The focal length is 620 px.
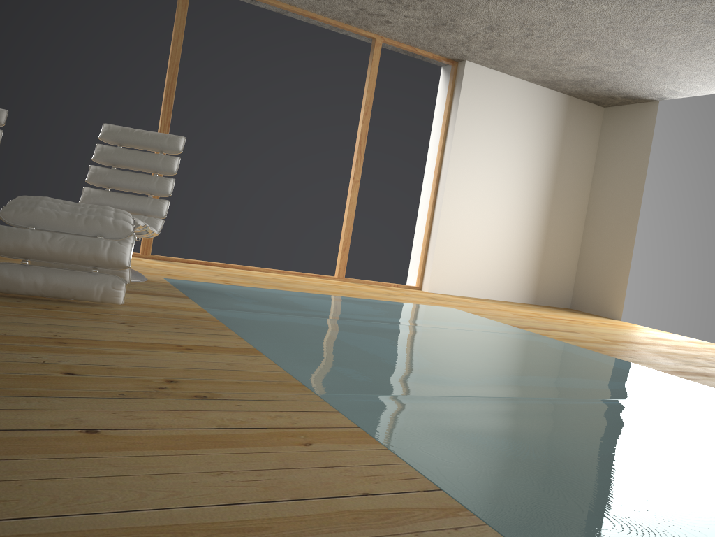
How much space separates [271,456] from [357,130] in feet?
16.5

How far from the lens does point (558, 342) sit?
161 inches

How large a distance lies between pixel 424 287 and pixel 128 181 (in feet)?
11.3

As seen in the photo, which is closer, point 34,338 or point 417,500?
point 417,500

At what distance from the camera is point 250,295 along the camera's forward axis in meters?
3.97

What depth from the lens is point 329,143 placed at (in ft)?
19.6

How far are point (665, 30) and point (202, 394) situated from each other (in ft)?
15.5

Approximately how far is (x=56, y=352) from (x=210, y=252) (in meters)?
3.68

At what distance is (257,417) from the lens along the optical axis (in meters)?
1.60

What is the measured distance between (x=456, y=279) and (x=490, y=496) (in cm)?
540

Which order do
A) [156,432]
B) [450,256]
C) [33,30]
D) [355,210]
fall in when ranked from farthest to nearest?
[450,256], [355,210], [33,30], [156,432]

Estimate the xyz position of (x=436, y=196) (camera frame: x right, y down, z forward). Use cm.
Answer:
(84, -57, 659)

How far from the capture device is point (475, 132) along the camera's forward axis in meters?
6.59

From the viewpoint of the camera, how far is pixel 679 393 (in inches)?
116

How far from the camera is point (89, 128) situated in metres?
4.99

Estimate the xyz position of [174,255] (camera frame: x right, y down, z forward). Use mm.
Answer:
(-1602, 49, 5409)

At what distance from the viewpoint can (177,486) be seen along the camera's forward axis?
3.74 feet

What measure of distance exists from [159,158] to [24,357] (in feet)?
8.35

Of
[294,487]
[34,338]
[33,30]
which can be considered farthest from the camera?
[33,30]

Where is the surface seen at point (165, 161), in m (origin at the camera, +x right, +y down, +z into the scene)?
(-1.29, -0.59, 4.14)

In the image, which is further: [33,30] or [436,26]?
[436,26]

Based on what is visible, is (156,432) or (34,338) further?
(34,338)

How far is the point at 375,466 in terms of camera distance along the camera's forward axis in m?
1.39
